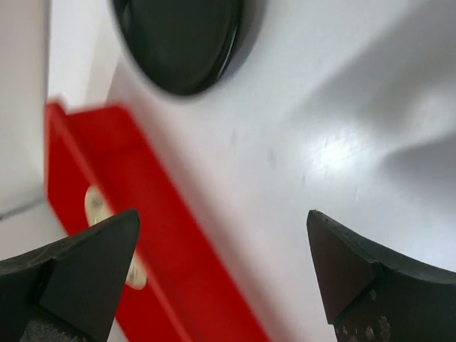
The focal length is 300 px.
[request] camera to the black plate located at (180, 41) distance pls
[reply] ~0.225 m.
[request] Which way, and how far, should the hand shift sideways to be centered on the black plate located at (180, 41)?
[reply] Left: 0.036 m.
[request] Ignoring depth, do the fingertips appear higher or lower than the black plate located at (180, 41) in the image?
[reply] Lower.
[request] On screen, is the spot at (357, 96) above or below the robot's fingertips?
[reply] Above.
